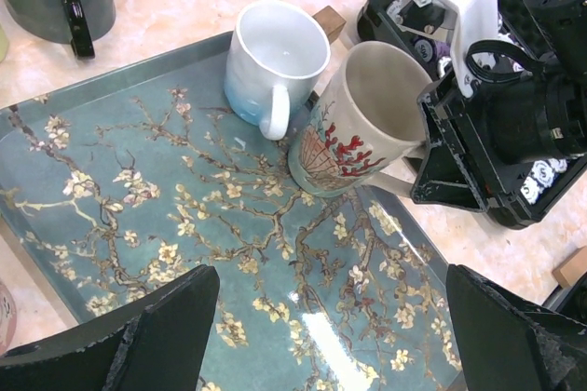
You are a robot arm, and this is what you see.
is the handle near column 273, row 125 on the right or left of the robot hand in this shot?
1. right
2. left
2.
On the screen, which way vertically is the mug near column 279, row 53 from the handle? Up or down?
1. up
2. down
1.
gripper close to the mug: should it move right or left to line up?
1. right
2. left
2.
If the gripper travels 24 cm the way it's pointing, do its fingertips pass the point level with the mug?
1. No
2. Yes
1.
